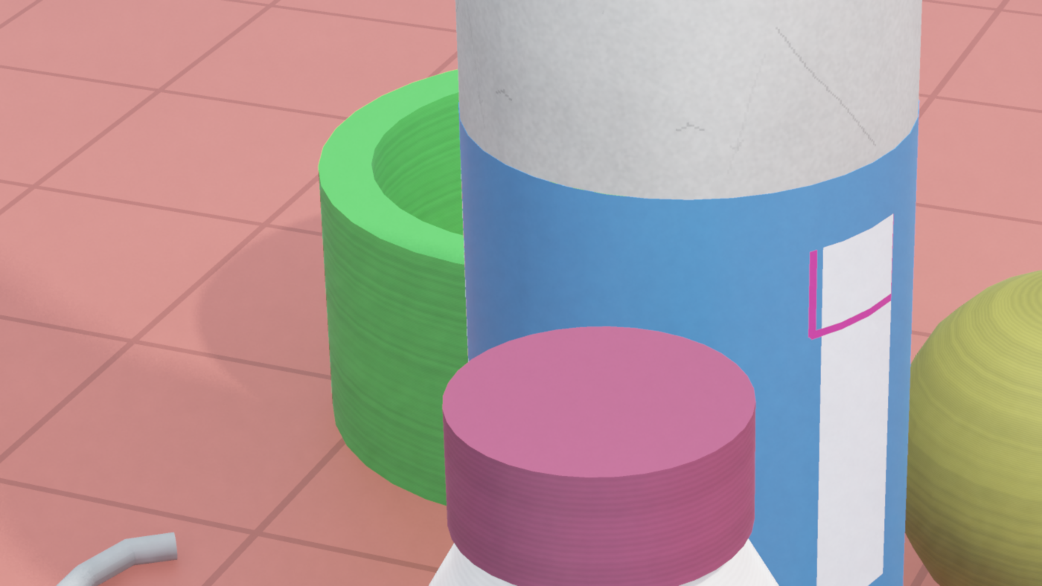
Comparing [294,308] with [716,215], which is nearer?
[716,215]

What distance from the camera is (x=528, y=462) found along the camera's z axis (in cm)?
29.2

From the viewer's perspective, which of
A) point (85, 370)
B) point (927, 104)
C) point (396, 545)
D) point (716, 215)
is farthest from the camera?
point (927, 104)

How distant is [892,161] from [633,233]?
0.116ft

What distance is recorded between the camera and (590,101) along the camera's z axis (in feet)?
1.257

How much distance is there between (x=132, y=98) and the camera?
71.1 cm

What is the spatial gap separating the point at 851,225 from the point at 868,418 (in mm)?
30

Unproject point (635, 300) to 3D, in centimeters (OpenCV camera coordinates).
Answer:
(1.4, 0.1, 39.3)

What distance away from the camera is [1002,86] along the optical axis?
2.311ft

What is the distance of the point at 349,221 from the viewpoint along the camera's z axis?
0.540 meters

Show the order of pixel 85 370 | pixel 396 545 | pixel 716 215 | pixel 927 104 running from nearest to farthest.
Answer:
pixel 716 215, pixel 396 545, pixel 85 370, pixel 927 104

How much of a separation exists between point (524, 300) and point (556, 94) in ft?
0.101

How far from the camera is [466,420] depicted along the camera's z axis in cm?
29.9

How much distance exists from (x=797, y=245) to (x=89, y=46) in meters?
0.377

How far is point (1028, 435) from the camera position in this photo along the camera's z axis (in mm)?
472

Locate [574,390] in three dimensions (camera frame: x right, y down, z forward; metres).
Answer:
(0.005, 0.009, 0.304)

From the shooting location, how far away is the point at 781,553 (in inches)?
16.18

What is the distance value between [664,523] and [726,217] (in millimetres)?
100

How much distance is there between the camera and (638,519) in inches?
11.47

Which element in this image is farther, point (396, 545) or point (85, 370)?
point (85, 370)

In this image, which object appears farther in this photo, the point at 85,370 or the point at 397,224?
the point at 85,370

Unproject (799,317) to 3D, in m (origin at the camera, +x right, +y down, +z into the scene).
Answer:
(0.035, 0.003, 0.396)

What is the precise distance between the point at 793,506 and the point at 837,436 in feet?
0.035
